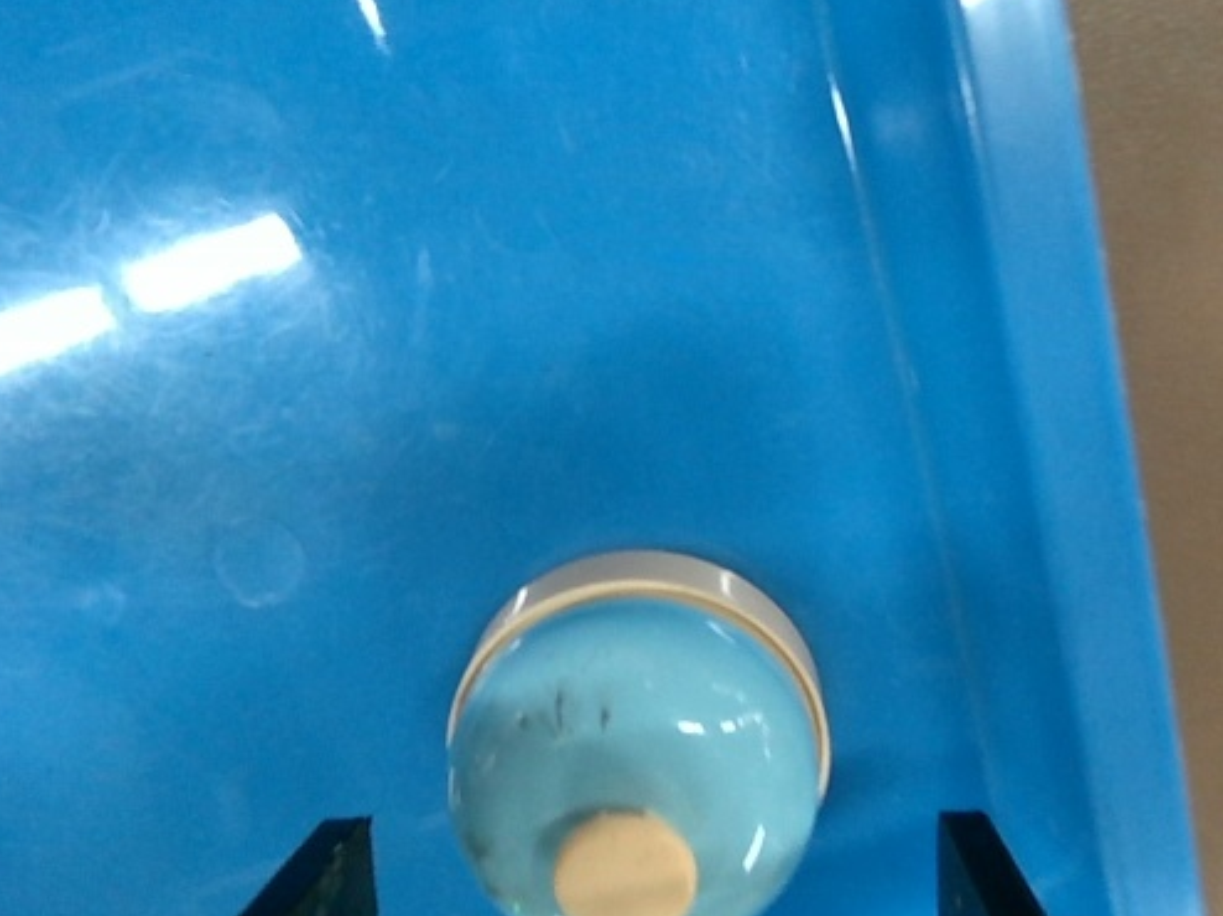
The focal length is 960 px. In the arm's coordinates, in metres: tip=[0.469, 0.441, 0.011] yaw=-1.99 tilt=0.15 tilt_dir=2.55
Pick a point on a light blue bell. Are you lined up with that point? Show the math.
Light blue bell: pixel (639, 753)
Where the gripper would land: (655, 833)
Error right in the image ~ 0.000 m
Error up in the image ~ 0.026 m
Image right, in the arm's axes = (cos(yaw), sin(yaw)) = (cos(-1.99), sin(-1.99)) = (-0.407, -0.913)
Image up, in the arm's axes = (-sin(yaw), cos(yaw)) = (0.913, -0.407)
Move = error right * image right + error up * image up = 0.000 * (-0.407, -0.913) + 0.026 * (0.913, -0.407) = (0.024, -0.011) m
Target = tip + move = (0.469, 0.441) + (0.024, -0.011) = (0.493, 0.430) m
Length of the move = sqrt(0.024**2 + (-0.011)**2) = 0.026 m
Lined up (within 0.02 m)? 0.026 >= 0.02, so no
